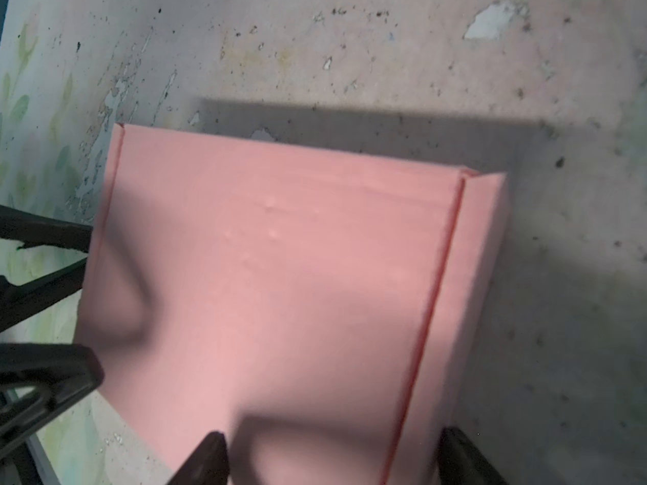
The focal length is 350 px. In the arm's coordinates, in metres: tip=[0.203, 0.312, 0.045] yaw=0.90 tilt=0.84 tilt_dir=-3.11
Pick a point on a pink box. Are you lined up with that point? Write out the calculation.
Pink box: pixel (290, 270)
Going straight down, the gripper lands at: (324, 448)
Error right in the picture ≈ -0.003 m
Error up in the picture ≈ 0.044 m
Picture right, in the arm's axes = (cos(yaw), sin(yaw)) = (cos(0.90), sin(0.90)) = (0.622, 0.783)
Picture up, in the arm's axes = (-sin(yaw), cos(yaw)) = (-0.783, 0.622)
Move = error right · picture right + error up · picture up = -0.003 · (0.622, 0.783) + 0.044 · (-0.783, 0.622) = (-0.036, 0.025) m
Target = tip + move = (0.203, 0.312) + (-0.036, 0.025) = (0.167, 0.337) m
Distance to move = √((-0.036)² + 0.025²) = 0.044 m
Lined up (within 0.02 m)? 0.044 ≥ 0.02, so no
